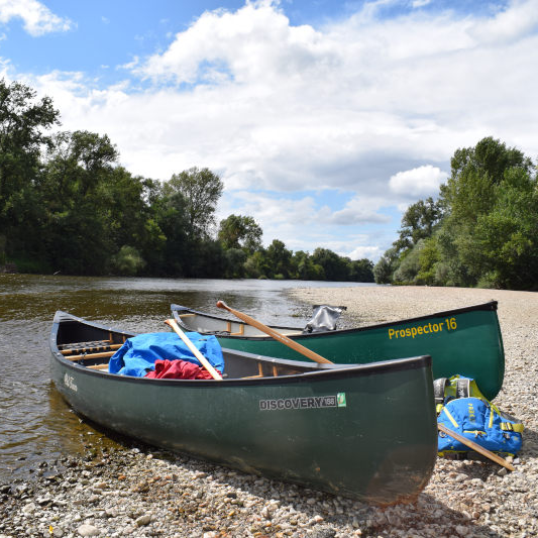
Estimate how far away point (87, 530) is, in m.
3.322
